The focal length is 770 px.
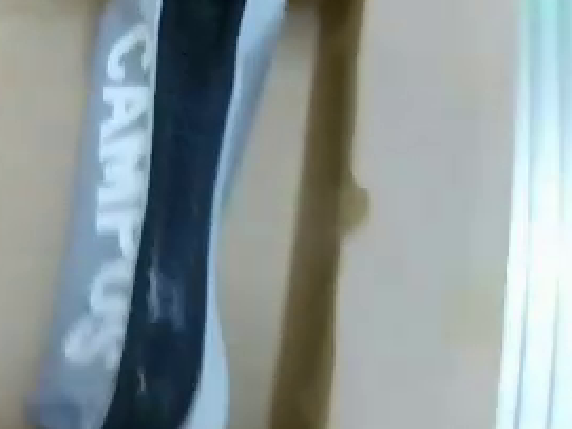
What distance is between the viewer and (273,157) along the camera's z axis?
37.4 cm

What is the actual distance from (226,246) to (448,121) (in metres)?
0.14

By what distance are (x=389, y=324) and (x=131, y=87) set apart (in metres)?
0.17

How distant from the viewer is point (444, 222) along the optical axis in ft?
1.30

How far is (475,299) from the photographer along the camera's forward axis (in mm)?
396

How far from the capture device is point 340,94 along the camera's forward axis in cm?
33.7

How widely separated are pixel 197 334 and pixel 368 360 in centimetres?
14.6

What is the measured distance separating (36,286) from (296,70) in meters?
0.17

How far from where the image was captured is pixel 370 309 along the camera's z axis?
378mm

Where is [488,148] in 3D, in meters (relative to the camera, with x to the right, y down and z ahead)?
(0.111, -0.036, 0.409)

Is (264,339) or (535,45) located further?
(535,45)

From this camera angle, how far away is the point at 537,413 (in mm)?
554

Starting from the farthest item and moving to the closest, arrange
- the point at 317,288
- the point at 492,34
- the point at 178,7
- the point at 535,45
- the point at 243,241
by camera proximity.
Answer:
the point at 535,45, the point at 492,34, the point at 243,241, the point at 317,288, the point at 178,7

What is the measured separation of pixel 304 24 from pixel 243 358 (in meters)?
0.17

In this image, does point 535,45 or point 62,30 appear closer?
point 62,30

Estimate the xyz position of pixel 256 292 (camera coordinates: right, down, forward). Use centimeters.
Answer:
(-1.4, 3.7, 36.4)

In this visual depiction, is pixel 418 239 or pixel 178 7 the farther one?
pixel 418 239

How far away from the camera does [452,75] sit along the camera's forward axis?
0.41 m

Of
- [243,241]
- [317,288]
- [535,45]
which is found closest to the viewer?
[317,288]

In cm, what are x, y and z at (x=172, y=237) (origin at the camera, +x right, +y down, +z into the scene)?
(-3.8, 0.8, 25.4)

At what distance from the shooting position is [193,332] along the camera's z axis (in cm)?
25.0

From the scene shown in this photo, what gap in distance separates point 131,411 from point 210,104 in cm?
10.9

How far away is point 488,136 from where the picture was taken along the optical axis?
1.346ft
